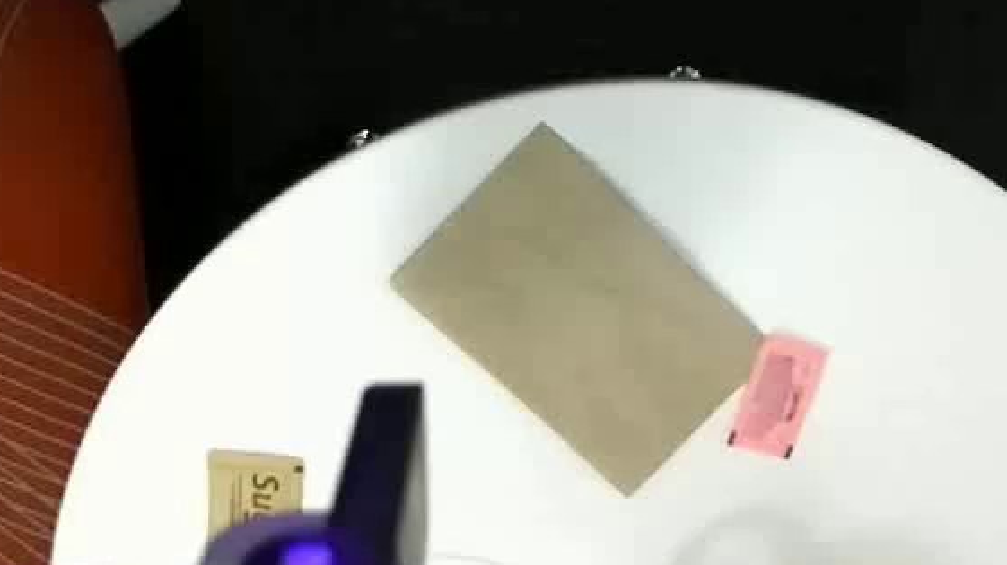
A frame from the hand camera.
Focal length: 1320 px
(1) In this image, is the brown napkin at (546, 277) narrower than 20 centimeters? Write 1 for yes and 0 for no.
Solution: 1
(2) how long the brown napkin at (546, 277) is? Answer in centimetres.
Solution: 16.2 centimeters
